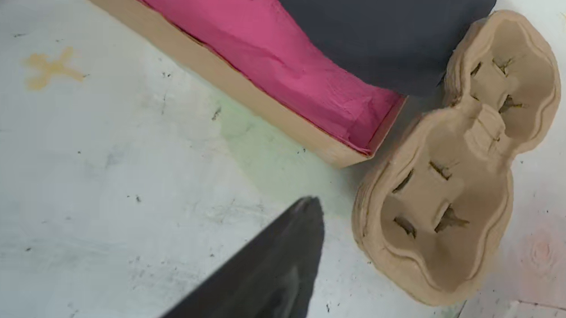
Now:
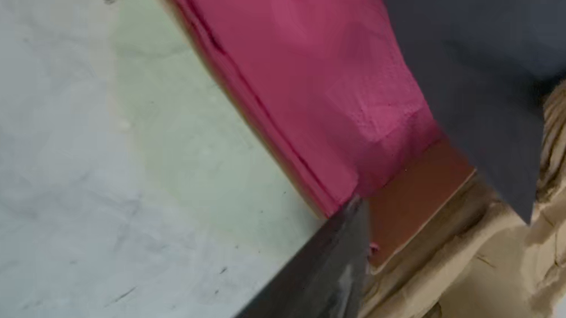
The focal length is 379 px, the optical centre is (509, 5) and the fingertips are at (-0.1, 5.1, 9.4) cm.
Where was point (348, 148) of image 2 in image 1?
[341, 123]
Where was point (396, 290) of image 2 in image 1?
[387, 163]
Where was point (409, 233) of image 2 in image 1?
[381, 138]
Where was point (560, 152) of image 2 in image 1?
[458, 80]
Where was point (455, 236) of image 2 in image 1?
[408, 133]
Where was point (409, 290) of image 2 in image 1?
[391, 159]
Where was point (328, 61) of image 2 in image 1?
[312, 88]
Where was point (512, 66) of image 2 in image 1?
[414, 56]
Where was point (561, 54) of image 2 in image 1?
[440, 36]
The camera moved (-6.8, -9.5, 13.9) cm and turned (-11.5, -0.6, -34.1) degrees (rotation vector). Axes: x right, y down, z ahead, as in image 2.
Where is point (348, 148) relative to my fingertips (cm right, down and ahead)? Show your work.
In image 1: (341, 123)
Lens distortion: small
Corrected for the turn = (341, 123) rotated by (11.5, 0.6, 34.1) degrees = (333, -62)
Shift in y = -62 − 148 = -210 px
Pixels from centre = -62 − 5 = -67 px
Depth = (focal length × move down − pixels from centre × move ahead) ÷ shift = (379 × (-9.5) − (-67) × 13.9) ÷ (-210) = (-3600.5 − (-931.3)) ÷ (-210) = -2669.2 ÷ (-210) = 12.7 cm
Right of the camera ≈ -5.4 cm
Down from the camera ≈ 4.5 cm
From the fingertips = (right, down, depth) − fingertips = (-5.4, 4.5, 12.7) − (-0.1, 5.1, 9.4) = (-5.3, -0.6, 3.3) cm
Would closing now pinch that exact spot? no
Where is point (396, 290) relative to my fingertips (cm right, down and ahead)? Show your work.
In image 1: (387, 163)
Lens distortion: small
Corrected for the turn = (387, 163) rotated by (11.5, 0.6, 34.1) degrees = (353, -5)
Shift in y = -5 − 290 = -295 px
Pixels from centre = -5 − 5 = -10 px
Depth = (focal length × move down − pixels from centre × move ahead) ÷ shift = (379 × (-9.5) − (-10) × 13.9) ÷ (-295) = (-3600.5 − (-139)) ÷ (-295) = -3461.5 ÷ (-295) = 11.7 cm
Right of the camera ≈ -3.5 cm
Down from the camera ≈ 8.3 cm
From the fingertips = (right, down, depth) − fingertips = (-3.5, 8.3, 11.7) − (-0.1, 5.1, 9.4) = (-3.4, 3.2, 2.3) cm
Would closing now pinch that exact spot? no
